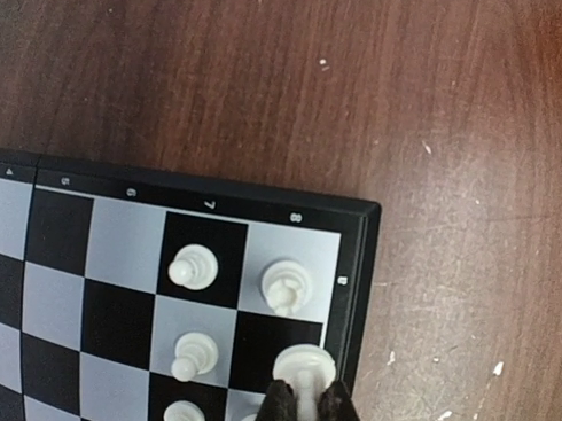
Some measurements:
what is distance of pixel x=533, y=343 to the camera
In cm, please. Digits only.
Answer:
15
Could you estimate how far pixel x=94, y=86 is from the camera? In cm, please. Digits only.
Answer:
16
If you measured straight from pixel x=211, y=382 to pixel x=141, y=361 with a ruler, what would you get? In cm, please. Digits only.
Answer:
3
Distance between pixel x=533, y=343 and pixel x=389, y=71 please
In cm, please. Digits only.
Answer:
14
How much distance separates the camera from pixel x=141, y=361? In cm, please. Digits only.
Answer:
14
